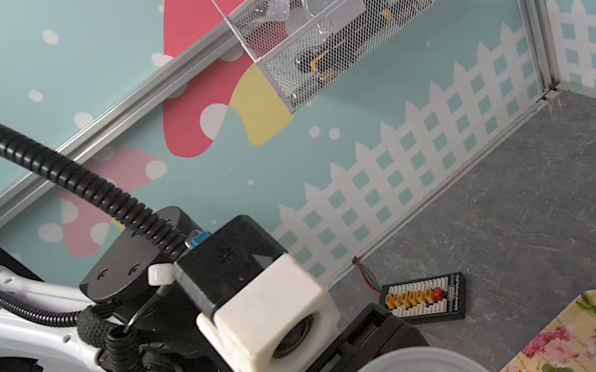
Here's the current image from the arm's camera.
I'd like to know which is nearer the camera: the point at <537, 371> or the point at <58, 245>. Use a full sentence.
For the point at <537, 371> versus the point at <58, 245>, closer to the camera is the point at <537, 371>.

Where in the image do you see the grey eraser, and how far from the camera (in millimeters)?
The camera can't see the grey eraser from here.

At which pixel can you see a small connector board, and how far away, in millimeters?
<423, 296>, 563 millimetres

